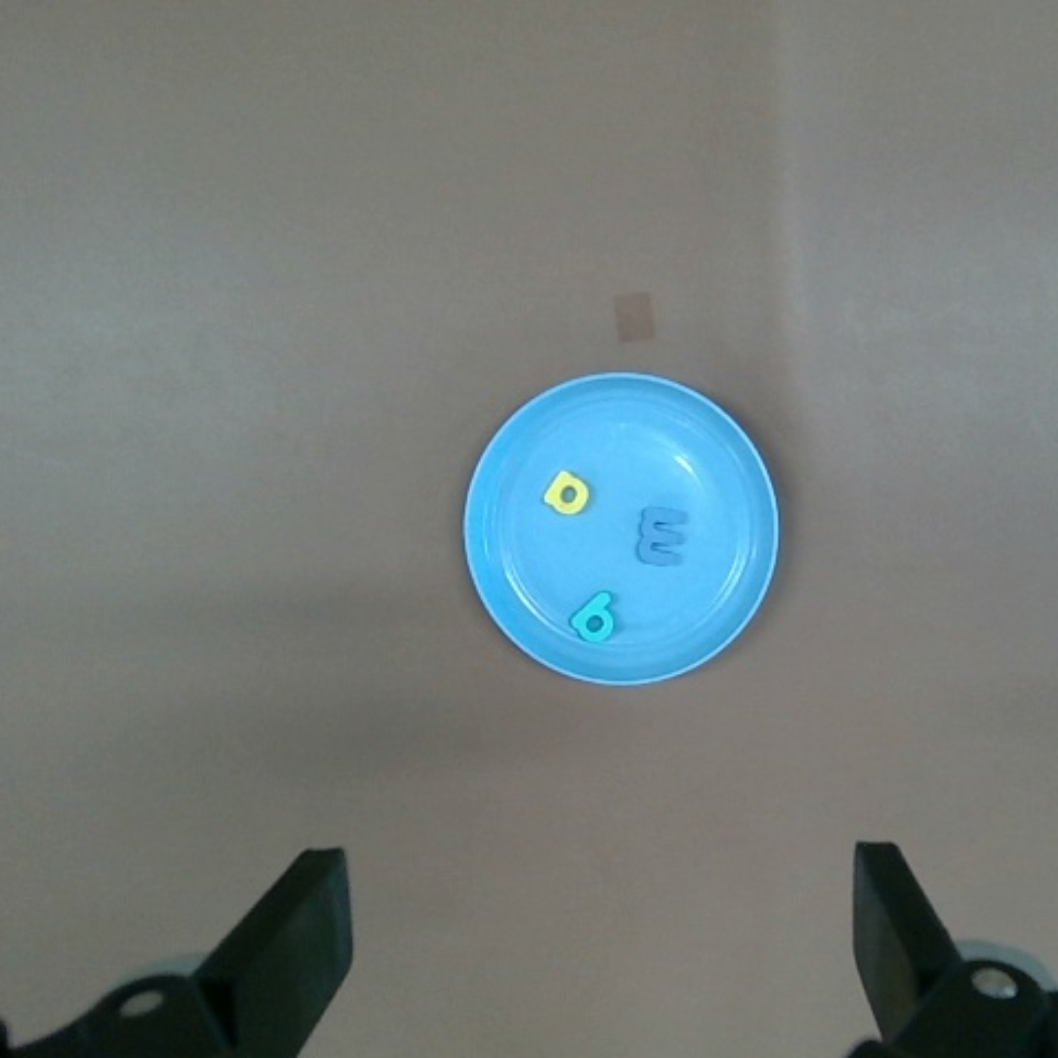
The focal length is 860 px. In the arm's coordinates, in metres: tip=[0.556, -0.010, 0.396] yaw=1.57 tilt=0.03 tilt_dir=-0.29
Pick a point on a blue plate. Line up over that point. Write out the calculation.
Blue plate: at (697, 441)
Going straight down, the gripper lands at: (650, 561)
Offset right in the picture ≈ 0.032 m
Offset up in the picture ≈ 0.077 m
Picture right, in the arm's axes = (cos(yaw), sin(yaw)) = (cos(1.57), sin(1.57)) = (0.001, 1.000)
Picture up, in the arm's axes = (-sin(yaw), cos(yaw)) = (-1.000, 0.001)
Move = offset right × picture right + offset up × picture up = 0.032 × (0.001, 1.000) + 0.077 × (-1.000, 0.001) = (-0.077, 0.032) m
New position = tip + move = (0.556, -0.010) + (-0.077, 0.032) = (0.479, 0.022) m
Distance to move = √((-0.077)² + 0.032²) = 0.083 m
Lined up before moving (within 0.02 m)? 0.083 ≥ 0.02, so no
